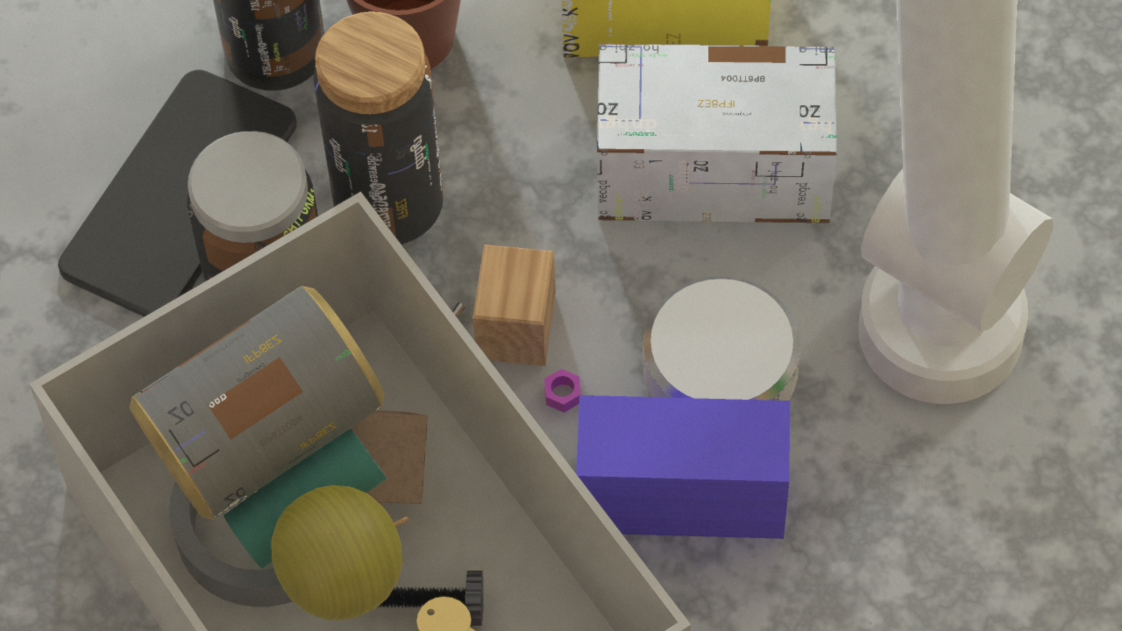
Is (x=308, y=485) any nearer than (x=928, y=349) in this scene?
Yes

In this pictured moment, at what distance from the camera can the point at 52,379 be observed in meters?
1.602

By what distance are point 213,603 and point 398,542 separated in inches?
6.10

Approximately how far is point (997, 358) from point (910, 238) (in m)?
0.111

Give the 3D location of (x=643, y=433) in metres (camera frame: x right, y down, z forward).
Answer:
(0.043, 0.061, 1.636)

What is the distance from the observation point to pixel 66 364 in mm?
1606

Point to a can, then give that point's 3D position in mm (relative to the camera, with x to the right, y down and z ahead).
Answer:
[258, 401], at (-150, 43, 1552)

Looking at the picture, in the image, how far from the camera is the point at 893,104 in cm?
181.4

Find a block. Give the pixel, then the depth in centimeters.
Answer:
[514, 304], 169.8 centimeters

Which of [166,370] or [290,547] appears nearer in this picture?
[290,547]

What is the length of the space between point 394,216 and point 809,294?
23.5 centimetres

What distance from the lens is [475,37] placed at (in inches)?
72.56

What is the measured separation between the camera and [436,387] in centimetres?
171.9

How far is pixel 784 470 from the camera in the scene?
5.329 ft

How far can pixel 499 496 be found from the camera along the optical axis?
1694mm

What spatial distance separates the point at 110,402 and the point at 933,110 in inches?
18.86

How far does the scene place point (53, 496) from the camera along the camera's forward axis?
67.05 inches

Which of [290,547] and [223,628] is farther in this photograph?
[223,628]

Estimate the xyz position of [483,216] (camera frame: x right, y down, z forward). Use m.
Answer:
(-0.044, -0.056, 1.783)
